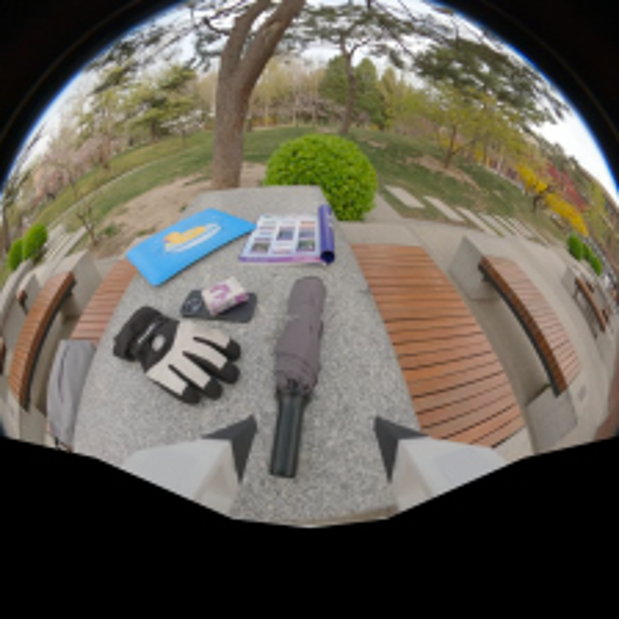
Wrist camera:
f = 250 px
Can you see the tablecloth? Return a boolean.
false
Find the distance between the surface at (x=349, y=319) and the camera. In centimeters, please. No need to be exact.
~45 cm
Of the surface at (x=111, y=225) and the wide brown wooden slat bench at (x=440, y=346), which is a longer way from the camera?
the surface at (x=111, y=225)
The surface at (x=429, y=363) — depth, in centimeters? No need to be exact.
~78 cm
Where in the image do you see a long grey speckled stone table, and how far from the camera (in centimeters)?
(x=346, y=374), 36 cm
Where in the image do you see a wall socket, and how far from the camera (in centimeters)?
no wall socket visible
